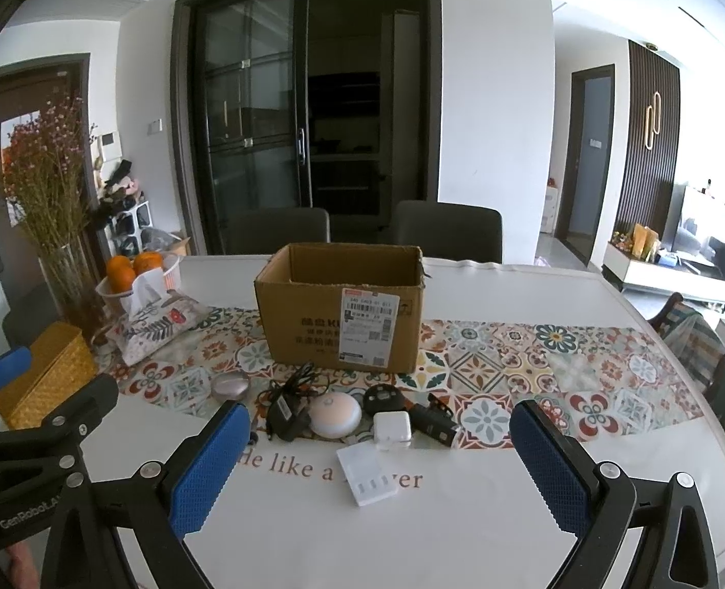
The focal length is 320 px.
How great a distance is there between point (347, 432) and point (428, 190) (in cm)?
143.7

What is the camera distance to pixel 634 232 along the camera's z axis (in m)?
1.884

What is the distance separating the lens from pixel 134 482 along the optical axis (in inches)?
2.18

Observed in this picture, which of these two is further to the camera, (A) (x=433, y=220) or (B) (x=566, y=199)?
(B) (x=566, y=199)

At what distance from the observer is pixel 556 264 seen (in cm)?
267.8

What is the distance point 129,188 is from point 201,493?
7.635ft

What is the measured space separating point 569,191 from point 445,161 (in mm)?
2697

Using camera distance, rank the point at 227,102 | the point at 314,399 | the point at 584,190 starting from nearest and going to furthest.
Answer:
the point at 314,399 → the point at 227,102 → the point at 584,190

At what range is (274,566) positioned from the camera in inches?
8.81

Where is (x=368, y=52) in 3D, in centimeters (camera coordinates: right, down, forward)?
(1.5, -145.3, 148.5)

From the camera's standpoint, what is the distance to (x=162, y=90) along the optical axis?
4.535 ft

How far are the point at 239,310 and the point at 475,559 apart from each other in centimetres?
62.2

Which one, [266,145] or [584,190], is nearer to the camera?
[266,145]

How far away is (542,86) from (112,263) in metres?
1.942

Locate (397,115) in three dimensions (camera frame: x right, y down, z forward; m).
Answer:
(0.186, -1.019, 1.584)

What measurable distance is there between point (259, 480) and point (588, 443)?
441 millimetres

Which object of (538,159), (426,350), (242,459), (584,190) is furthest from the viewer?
(584,190)

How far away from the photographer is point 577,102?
8.358 ft

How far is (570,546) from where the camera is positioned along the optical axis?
0.674 feet

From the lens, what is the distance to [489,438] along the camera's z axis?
1.178 feet

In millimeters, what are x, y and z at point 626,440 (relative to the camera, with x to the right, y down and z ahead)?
(389, 212, 305)

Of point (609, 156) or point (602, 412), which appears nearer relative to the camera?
point (602, 412)

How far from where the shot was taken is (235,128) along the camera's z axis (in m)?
1.613
